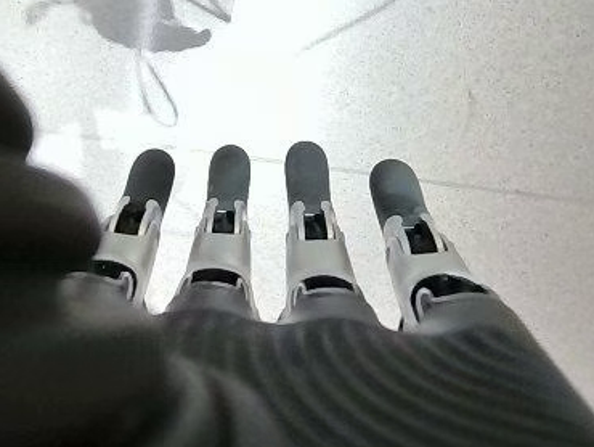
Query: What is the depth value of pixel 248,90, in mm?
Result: 506 mm.
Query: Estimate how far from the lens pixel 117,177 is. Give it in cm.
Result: 50.5 cm.
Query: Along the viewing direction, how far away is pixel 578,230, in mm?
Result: 603 mm.
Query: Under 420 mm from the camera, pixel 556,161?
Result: No.
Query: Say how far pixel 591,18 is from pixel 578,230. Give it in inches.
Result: 9.2 in.
